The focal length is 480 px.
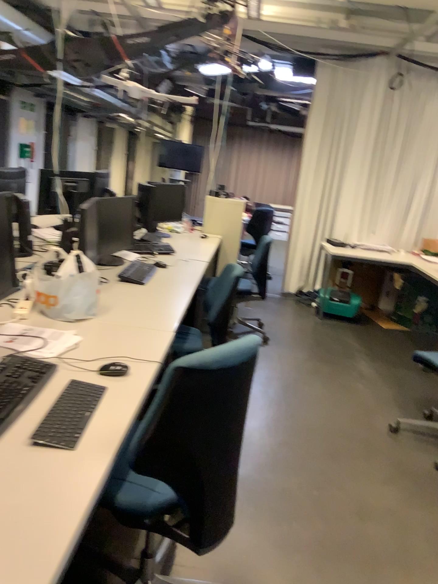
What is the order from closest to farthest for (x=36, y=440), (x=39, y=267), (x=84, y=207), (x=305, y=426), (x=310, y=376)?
(x=36, y=440)
(x=39, y=267)
(x=84, y=207)
(x=305, y=426)
(x=310, y=376)

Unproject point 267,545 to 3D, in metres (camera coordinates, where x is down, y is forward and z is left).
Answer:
(1.02, 1.94, -0.19)

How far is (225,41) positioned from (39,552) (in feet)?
9.09

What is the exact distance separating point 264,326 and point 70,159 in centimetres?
228

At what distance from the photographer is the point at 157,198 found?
14.8ft

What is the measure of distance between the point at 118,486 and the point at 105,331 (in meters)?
0.75

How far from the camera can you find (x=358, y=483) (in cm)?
241

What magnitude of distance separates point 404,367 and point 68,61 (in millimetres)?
3542

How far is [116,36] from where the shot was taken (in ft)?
10.9

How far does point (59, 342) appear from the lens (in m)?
1.80

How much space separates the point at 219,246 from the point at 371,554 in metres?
3.05

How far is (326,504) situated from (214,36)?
2.60 metres

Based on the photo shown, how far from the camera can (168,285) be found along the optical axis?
2801 millimetres

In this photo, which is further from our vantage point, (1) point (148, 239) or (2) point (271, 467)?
(1) point (148, 239)

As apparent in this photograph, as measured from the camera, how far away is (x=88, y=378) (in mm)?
1537

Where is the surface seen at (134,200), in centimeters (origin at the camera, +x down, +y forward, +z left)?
(-68, 369, 65)

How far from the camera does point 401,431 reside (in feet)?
9.70

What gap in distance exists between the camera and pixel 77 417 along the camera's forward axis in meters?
1.30

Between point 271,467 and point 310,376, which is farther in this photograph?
point 310,376

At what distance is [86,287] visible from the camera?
2076 mm

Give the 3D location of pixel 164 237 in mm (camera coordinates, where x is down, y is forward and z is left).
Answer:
(-450, 4117, 473)

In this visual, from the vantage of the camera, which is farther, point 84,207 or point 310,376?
point 310,376

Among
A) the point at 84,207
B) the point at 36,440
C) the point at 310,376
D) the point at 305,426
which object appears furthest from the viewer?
the point at 310,376
